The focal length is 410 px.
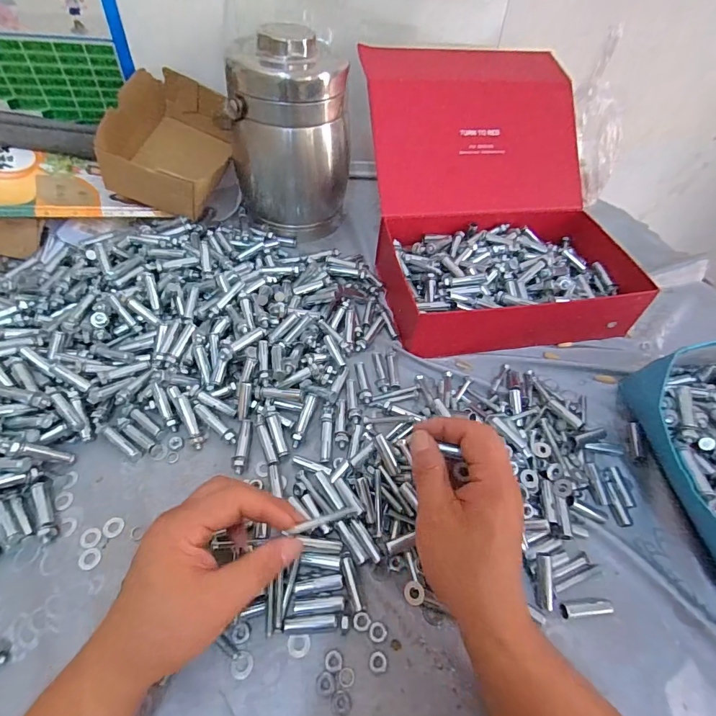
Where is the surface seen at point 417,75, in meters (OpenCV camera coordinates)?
(0.080, -0.379, 0.546)

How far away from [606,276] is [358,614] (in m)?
0.50

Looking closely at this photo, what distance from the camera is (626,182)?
3.367ft

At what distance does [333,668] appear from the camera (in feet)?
0.97

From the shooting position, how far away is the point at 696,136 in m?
0.91

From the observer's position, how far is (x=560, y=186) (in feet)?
1.90

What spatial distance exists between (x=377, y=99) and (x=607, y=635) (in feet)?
2.02

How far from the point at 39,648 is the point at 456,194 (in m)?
0.62

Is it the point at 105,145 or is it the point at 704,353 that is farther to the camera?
the point at 105,145

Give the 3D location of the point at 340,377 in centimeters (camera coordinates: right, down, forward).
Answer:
(-2.0, 2.2, 45.2)

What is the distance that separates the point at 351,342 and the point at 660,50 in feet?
3.12

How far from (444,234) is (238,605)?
1.584ft

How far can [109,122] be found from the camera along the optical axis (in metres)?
0.53

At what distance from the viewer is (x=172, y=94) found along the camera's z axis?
2.036ft

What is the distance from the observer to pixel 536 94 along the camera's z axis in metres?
0.56

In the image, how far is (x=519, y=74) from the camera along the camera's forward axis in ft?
1.87

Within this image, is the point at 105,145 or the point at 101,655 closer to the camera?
the point at 101,655

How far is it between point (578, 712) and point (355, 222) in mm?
616

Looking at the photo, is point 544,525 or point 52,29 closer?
point 544,525

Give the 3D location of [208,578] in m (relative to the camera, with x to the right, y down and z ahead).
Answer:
(-0.089, 0.131, 0.243)

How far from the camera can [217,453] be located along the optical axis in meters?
0.39

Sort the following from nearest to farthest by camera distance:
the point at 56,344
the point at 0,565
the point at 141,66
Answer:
the point at 0,565 < the point at 56,344 < the point at 141,66

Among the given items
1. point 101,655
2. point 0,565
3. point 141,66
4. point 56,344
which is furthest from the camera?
point 141,66
